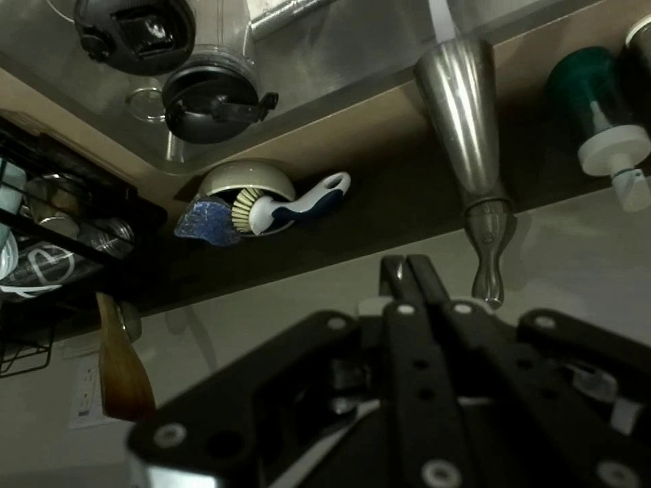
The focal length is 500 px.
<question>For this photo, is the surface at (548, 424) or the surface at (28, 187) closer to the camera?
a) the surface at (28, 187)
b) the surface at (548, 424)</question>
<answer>b</answer>
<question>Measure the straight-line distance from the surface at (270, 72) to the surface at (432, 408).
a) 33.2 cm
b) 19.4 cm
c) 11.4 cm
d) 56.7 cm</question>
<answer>d</answer>
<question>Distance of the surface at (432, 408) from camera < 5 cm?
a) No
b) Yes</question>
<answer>a</answer>
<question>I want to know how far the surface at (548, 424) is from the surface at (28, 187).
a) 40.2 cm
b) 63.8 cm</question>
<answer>b</answer>
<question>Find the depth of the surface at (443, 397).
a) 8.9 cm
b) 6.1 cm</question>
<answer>a</answer>
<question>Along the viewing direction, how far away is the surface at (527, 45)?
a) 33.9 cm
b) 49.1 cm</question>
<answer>b</answer>
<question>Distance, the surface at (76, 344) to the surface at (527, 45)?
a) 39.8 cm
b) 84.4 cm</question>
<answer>b</answer>
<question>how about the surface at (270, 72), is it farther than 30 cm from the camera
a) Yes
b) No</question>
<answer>a</answer>
